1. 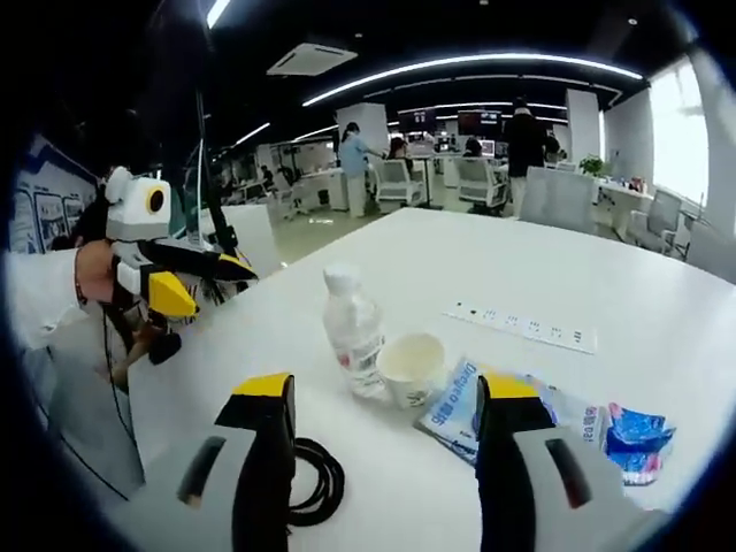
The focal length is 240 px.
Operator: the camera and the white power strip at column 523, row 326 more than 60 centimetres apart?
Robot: no
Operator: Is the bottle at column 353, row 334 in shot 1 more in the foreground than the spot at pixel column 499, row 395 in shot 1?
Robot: no
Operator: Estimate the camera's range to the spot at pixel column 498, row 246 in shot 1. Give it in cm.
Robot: Around 61.9 centimetres.
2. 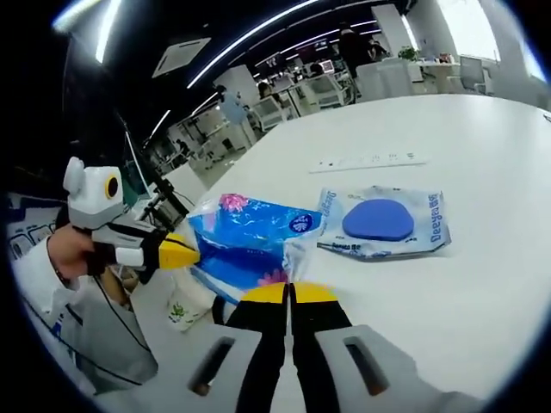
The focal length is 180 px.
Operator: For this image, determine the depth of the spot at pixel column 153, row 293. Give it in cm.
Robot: 35.2 centimetres, roughly.
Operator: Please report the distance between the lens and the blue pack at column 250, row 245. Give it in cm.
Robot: 16.1 centimetres from the camera.
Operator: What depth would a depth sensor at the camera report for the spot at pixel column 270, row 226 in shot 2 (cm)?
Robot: Depth: 18.2 centimetres.
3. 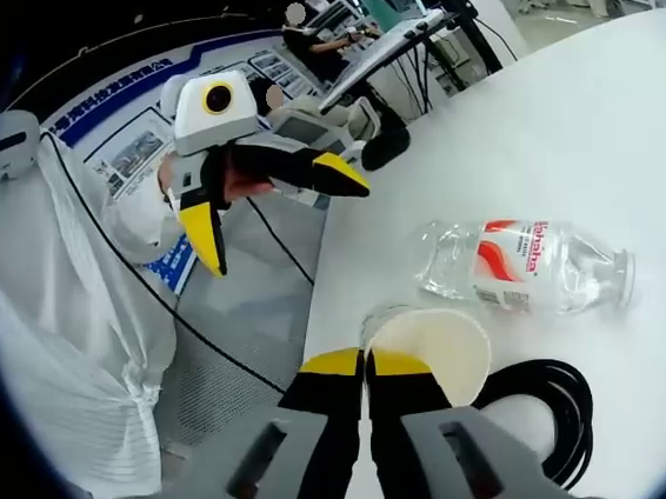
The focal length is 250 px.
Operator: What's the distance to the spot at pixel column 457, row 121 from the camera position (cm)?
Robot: Somewhere near 30.0 centimetres.
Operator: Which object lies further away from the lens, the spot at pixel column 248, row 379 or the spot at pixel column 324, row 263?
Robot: I think the spot at pixel column 324, row 263.
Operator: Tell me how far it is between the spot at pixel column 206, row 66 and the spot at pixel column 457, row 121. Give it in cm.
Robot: Roughly 323.9 centimetres.
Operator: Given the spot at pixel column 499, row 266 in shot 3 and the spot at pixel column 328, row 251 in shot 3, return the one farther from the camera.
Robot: The farther one is the spot at pixel column 328, row 251 in shot 3.
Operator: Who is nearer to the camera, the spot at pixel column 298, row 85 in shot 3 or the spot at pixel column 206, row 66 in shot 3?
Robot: That's the spot at pixel column 206, row 66 in shot 3.
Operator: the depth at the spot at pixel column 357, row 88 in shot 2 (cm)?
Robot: Depth: 200.0 centimetres.
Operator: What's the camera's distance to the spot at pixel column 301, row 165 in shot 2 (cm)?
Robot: It's roughly 50.6 centimetres from the lens.
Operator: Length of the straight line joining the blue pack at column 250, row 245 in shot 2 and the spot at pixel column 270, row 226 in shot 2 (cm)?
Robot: approx 3.1 centimetres
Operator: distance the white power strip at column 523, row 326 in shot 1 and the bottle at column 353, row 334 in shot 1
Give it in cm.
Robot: 29.1 centimetres
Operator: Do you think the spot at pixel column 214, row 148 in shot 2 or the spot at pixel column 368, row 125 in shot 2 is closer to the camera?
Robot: That would be the spot at pixel column 368, row 125 in shot 2.
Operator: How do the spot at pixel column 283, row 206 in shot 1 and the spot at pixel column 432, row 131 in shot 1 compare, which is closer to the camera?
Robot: The spot at pixel column 432, row 131 in shot 1.
